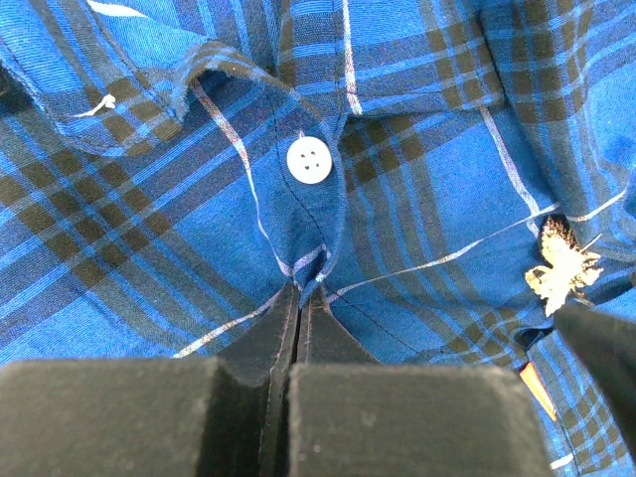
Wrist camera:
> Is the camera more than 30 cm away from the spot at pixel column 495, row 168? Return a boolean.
false
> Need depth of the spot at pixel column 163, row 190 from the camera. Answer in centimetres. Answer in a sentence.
The spot at pixel column 163, row 190 has a depth from the camera of 11.5 cm.
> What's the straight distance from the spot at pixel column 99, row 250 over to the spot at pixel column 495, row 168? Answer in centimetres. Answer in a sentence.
The 3D distance between the spot at pixel column 99, row 250 and the spot at pixel column 495, row 168 comes to 13.8 cm.
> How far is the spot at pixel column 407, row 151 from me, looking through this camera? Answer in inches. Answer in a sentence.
From the viewpoint of this photo, the spot at pixel column 407, row 151 is 5.3 in away.
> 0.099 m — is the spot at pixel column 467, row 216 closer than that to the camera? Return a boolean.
false
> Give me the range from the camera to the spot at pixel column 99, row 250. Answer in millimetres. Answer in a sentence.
The z-distance from the camera to the spot at pixel column 99, row 250 is 115 mm.
